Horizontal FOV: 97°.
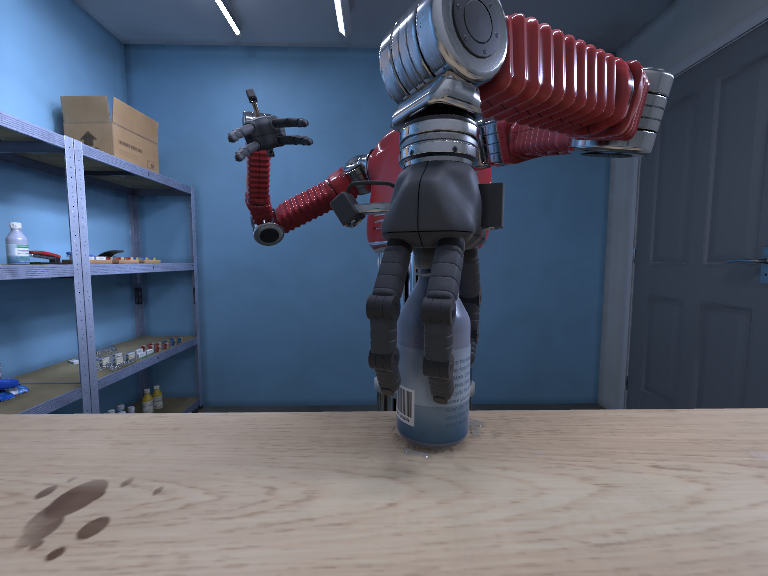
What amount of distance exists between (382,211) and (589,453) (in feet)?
0.777

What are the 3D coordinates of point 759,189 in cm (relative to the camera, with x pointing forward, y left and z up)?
(143.3, -157.2, 41.2)

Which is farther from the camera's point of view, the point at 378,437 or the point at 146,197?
the point at 146,197

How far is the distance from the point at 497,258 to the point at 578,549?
2323 millimetres

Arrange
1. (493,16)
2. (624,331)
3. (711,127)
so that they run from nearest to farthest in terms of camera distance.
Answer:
(493,16) < (711,127) < (624,331)

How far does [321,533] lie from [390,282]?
142mm

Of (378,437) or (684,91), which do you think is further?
(684,91)

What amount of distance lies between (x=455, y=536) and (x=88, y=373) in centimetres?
180.9

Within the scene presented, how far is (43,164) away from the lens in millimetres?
1652

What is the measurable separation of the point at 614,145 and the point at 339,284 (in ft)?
6.636

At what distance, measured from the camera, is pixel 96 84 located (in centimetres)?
197.8

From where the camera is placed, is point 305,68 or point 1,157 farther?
point 305,68

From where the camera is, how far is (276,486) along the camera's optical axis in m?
0.211

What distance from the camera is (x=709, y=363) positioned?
164.0 cm

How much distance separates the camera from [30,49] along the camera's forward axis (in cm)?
160.0

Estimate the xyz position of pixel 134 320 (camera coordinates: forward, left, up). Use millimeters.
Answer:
(2290, 1669, -217)

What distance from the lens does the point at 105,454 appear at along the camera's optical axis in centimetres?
24.5

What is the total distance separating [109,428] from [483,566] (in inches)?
11.82

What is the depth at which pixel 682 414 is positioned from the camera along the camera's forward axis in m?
0.311

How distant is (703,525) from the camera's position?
18.0cm

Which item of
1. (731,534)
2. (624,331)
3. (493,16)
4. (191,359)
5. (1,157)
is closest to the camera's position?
(731,534)

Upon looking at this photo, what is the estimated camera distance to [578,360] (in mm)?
2430

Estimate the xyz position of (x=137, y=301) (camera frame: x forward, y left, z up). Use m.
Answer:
(2.304, 1.659, -0.091)
